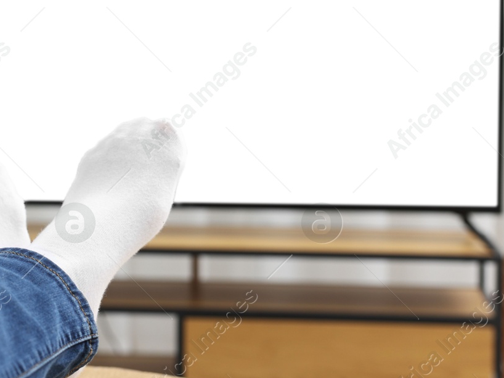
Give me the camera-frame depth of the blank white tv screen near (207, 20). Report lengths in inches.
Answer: Close to 61.8 inches.
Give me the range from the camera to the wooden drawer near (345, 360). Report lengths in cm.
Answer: It's roughly 146.4 centimetres from the lens.
